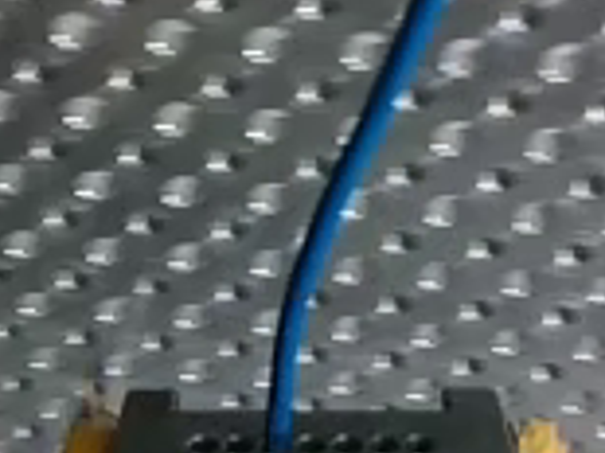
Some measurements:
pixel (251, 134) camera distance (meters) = 0.255
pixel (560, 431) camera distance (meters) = 0.307
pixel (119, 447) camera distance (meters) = 0.118
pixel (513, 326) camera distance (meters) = 0.284
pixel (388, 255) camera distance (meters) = 0.273
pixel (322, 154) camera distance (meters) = 0.257
